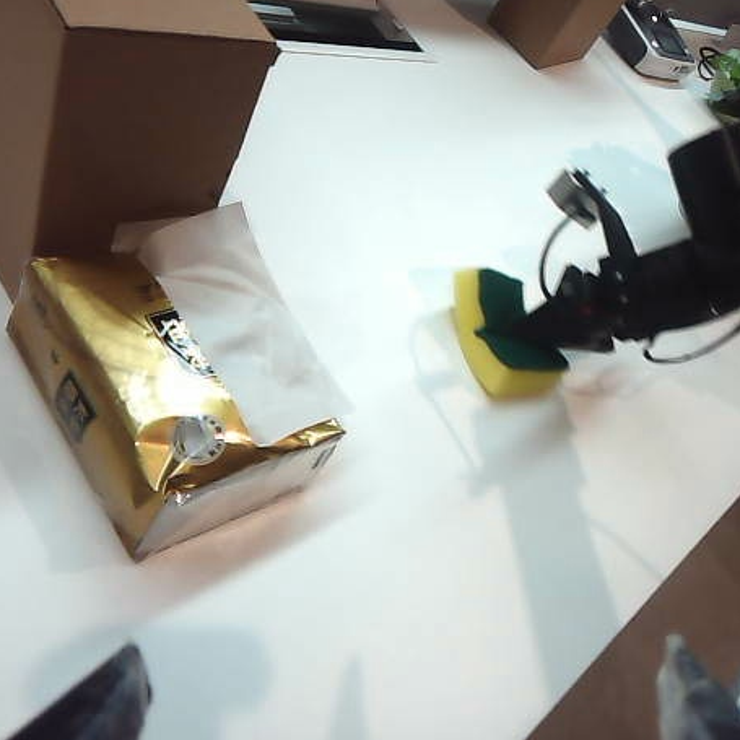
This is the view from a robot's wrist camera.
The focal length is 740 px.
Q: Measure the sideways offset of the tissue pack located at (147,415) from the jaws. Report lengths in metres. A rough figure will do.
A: Left: 0.13 m
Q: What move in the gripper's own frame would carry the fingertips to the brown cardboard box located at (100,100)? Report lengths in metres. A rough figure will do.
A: Left: 0.14 m, then up: 0.03 m, then forward: 0.24 m
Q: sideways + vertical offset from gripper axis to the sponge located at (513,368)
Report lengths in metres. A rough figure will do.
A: Right: 0.03 m, then down: 0.17 m
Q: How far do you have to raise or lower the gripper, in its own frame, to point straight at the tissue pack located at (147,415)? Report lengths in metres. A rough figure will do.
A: Down: 0.09 m
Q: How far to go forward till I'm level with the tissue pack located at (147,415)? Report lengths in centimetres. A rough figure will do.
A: 20 cm
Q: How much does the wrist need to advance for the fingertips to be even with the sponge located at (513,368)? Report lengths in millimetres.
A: 401 mm
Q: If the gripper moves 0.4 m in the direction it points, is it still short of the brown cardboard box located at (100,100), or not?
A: No
